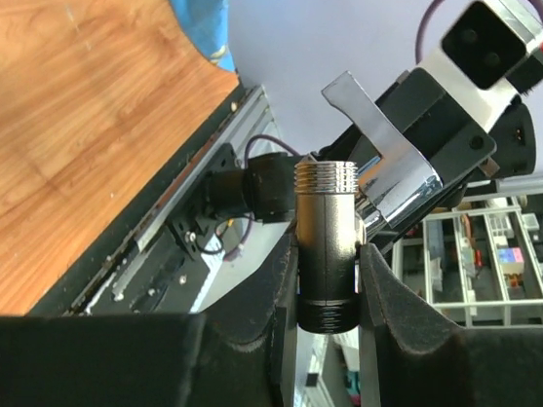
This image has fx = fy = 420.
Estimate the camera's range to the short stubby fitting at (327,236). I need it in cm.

12.1 centimetres.

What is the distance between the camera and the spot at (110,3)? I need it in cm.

46.9 centimetres.

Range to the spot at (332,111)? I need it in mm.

810 millimetres.

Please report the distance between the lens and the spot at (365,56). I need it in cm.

72.6 centimetres.

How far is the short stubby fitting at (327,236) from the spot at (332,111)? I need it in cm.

72.2 centimetres.

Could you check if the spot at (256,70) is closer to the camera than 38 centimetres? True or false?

False.

